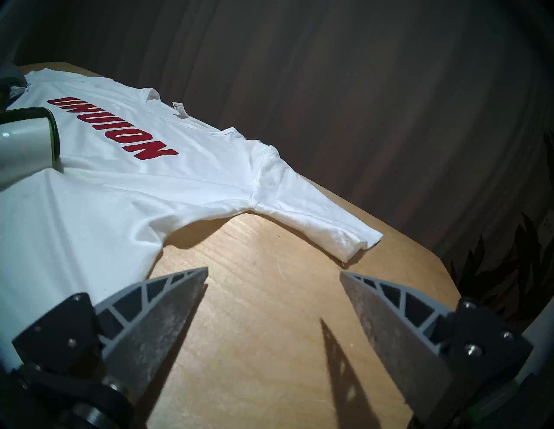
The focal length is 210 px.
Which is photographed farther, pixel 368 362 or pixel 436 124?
pixel 436 124

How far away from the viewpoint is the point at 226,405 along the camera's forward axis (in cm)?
7.7

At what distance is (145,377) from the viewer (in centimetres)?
6.0

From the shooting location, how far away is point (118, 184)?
156 mm

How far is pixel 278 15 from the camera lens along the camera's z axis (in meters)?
0.771

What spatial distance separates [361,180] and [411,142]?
0.829 ft

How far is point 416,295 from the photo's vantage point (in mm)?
71

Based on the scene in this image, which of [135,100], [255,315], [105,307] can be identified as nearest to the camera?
[105,307]

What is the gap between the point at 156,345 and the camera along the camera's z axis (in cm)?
6.9

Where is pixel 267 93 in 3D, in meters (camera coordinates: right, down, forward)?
(-0.031, -0.543, 0.920)

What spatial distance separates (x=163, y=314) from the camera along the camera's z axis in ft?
0.246

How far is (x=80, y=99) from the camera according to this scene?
26.0cm

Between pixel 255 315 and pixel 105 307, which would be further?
pixel 255 315

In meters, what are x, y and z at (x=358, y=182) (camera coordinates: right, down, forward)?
(0.377, -0.136, 0.925)

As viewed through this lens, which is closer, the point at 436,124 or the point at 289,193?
the point at 289,193

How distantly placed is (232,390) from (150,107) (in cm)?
43.6

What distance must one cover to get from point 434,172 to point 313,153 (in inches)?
20.51

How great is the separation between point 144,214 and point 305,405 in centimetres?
15.2

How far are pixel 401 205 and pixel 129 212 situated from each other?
1.002 meters

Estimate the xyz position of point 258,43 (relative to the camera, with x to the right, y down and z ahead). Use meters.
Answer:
(-0.066, -0.746, 0.841)

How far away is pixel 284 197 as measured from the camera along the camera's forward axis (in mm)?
268

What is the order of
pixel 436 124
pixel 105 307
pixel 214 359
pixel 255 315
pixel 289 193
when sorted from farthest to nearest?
pixel 436 124
pixel 289 193
pixel 255 315
pixel 214 359
pixel 105 307

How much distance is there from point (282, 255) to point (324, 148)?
85.1 cm
